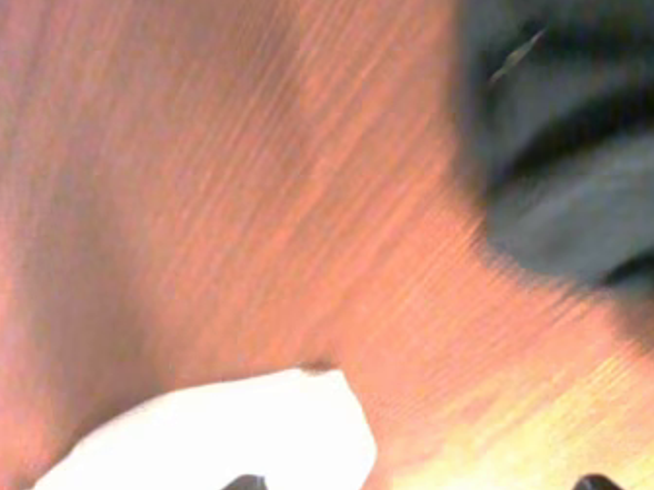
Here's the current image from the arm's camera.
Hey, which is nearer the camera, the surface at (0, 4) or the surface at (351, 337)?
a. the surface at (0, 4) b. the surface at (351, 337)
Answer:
b
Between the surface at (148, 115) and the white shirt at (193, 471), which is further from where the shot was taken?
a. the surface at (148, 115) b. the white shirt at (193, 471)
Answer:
b
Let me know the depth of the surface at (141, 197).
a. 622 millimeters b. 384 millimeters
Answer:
b
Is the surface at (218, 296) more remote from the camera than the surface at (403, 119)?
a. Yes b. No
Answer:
a
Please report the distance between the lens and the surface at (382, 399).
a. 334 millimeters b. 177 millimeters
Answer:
a
